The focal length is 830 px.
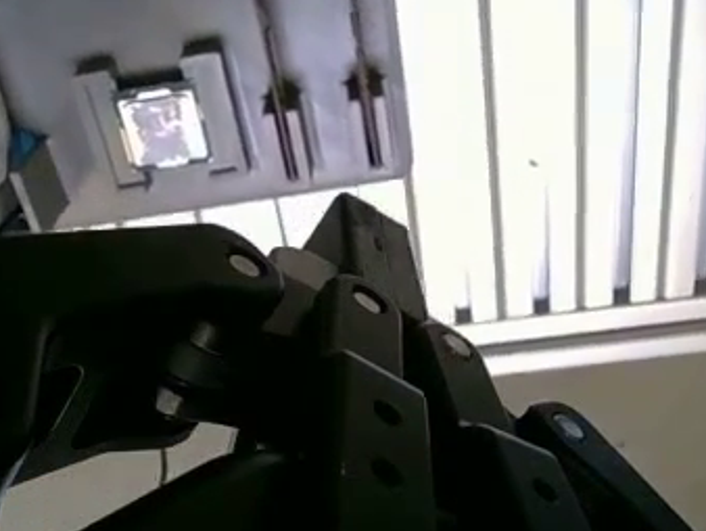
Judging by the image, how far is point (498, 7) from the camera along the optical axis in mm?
345

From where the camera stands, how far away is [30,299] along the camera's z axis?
3.38 inches

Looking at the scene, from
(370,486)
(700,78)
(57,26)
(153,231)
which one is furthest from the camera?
(700,78)

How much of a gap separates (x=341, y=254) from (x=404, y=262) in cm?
1.2

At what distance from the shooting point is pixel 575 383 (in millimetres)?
453

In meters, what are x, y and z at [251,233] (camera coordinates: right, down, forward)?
(-0.049, -0.015, 0.397)

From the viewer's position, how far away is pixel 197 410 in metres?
0.11

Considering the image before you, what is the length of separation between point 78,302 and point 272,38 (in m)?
0.27

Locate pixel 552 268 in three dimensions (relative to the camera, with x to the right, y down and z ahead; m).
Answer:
(0.098, 0.002, 0.411)

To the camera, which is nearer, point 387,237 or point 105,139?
point 387,237

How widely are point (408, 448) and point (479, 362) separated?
0.04 m

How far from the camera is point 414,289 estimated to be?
0.14m

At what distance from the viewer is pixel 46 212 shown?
0.35 m

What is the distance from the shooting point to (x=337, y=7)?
33.6 cm

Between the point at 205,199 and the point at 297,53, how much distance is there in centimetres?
8.1

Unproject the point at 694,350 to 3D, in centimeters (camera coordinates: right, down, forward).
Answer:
(17.8, 4.4, 43.6)

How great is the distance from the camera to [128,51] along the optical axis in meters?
0.34

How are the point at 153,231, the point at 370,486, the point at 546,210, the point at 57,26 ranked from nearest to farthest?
1. the point at 370,486
2. the point at 153,231
3. the point at 57,26
4. the point at 546,210

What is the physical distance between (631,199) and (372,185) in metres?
0.12

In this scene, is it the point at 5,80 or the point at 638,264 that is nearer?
the point at 5,80

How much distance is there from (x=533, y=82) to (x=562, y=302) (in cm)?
11.8

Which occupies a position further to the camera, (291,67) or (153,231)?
(291,67)

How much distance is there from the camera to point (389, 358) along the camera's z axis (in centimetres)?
11.0
